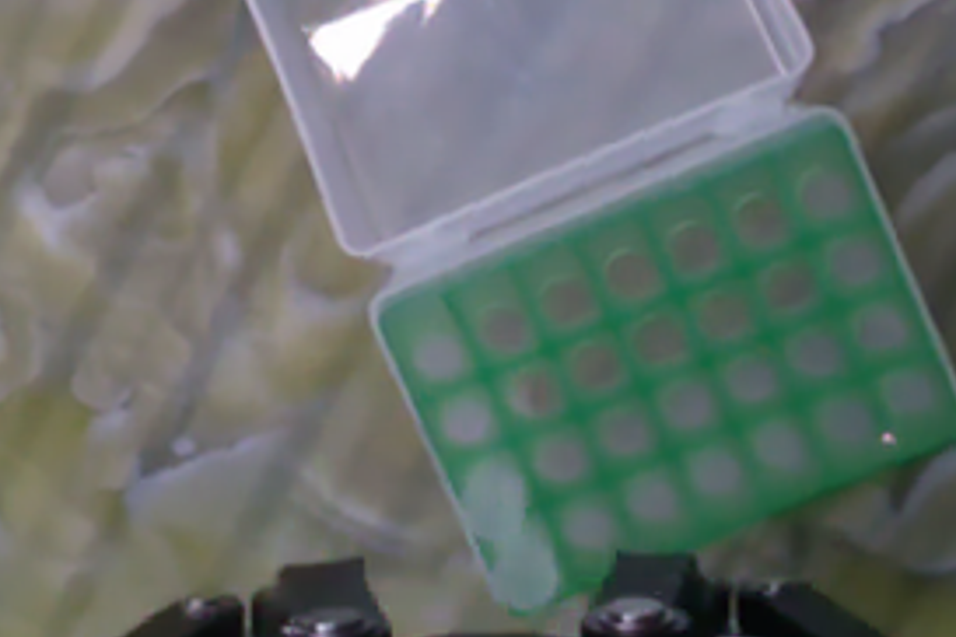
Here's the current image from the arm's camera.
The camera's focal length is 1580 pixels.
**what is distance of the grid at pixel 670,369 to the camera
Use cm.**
In this image, the depth of the grid at pixel 670,369 is roughly 38.0 centimeters.

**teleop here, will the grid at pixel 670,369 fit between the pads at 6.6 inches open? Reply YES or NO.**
YES

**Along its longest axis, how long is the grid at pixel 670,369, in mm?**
Tip to tip, the grid at pixel 670,369 measures about 121 millimeters.

